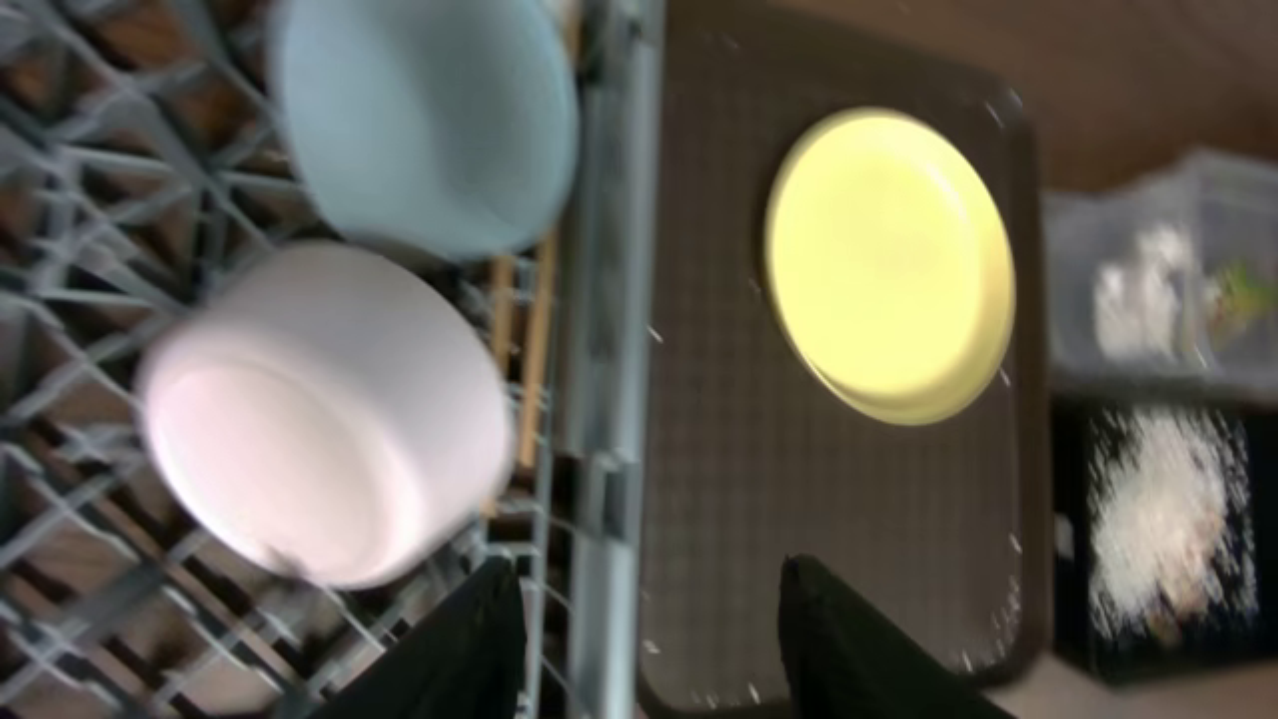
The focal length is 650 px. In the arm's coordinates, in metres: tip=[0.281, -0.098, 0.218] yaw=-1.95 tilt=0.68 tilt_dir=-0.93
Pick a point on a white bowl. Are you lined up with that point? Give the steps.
White bowl: at (326, 422)
Spot straight below the gripper: (482, 497)
Error right in the image: about -0.048 m
Error up in the image: about 0.024 m
Image right, in the arm's axes = (cos(yaw), sin(yaw)) = (cos(-1.95), sin(-1.95)) = (-0.370, -0.929)
Image up, in the arm's axes = (-sin(yaw), cos(yaw)) = (0.929, -0.370)
Move = error right * image right + error up * image up = -0.048 * (-0.370, -0.929) + 0.024 * (0.929, -0.370) = (0.040, 0.036) m
New position = tip + move = (0.281, -0.098) + (0.040, 0.036) = (0.321, -0.062) m
Distance to move = sqrt(0.040^2 + 0.036^2) = 0.054 m
Lined up (within 0.02 m)? 0.054 >= 0.02, so no
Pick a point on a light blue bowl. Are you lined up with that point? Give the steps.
Light blue bowl: at (424, 88)
Spot straight below the gripper: (482, 497)
Error right in the image: about -0.028 m
Error up in the image: about 0.124 m
Image right, in the arm's axes = (cos(yaw), sin(yaw)) = (cos(-1.95), sin(-1.95)) = (-0.370, -0.929)
Image up, in the arm's axes = (-sin(yaw), cos(yaw)) = (0.929, -0.370)
Move = error right * image right + error up * image up = -0.028 * (-0.370, -0.929) + 0.124 * (0.929, -0.370) = (0.126, -0.020) m
New position = tip + move = (0.281, -0.098) + (0.126, -0.020) = (0.407, -0.118) m
Distance to move = sqrt(0.126^2 + (-0.020)^2) = 0.128 m
Lined up (within 0.02 m)? 0.128 >= 0.02, so no
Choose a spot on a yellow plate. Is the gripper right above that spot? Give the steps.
Yellow plate: at (889, 256)
Spot straight below the gripper: (482, 497)
Error right in the image: about 0.255 m
Error up in the image: about 0.132 m
Image right, in the arm's axes = (cos(yaw), sin(yaw)) = (cos(-1.95), sin(-1.95)) = (-0.370, -0.929)
Image up, in the arm's axes = (-sin(yaw), cos(yaw)) = (0.929, -0.370)
Move = error right * image right + error up * image up = 0.255 * (-0.370, -0.929) + 0.132 * (0.929, -0.370) = (0.028, -0.286) m
New position = tip + move = (0.281, -0.098) + (0.028, -0.286) = (0.309, -0.384) m
Distance to move = sqrt(0.028^2 + (-0.286)^2) = 0.287 m
Lined up (within 0.02 m)? 0.287 >= 0.02, so no
